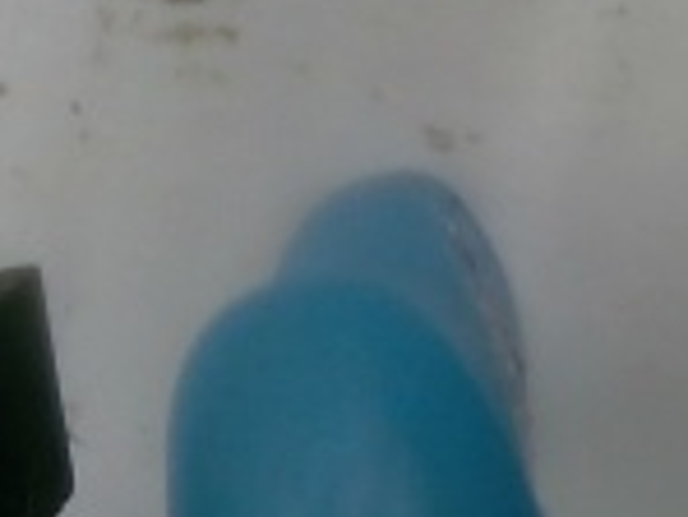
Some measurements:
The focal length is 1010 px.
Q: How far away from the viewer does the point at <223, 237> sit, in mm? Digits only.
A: 296
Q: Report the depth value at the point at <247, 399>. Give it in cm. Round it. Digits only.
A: 14
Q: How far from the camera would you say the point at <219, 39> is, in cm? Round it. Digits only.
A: 28
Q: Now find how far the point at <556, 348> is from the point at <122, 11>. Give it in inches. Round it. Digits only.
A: 6
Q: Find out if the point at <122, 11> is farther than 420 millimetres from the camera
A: no
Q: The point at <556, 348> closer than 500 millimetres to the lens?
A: yes
